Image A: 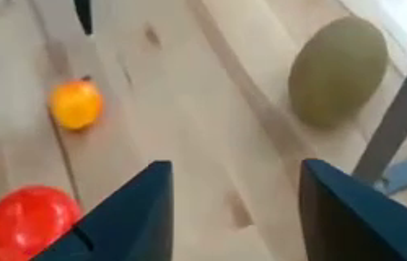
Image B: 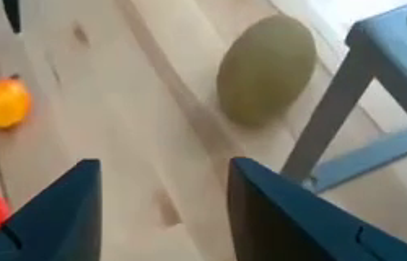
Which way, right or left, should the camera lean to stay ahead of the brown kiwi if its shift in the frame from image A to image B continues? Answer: left
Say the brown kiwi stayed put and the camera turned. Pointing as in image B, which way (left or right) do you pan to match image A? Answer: left
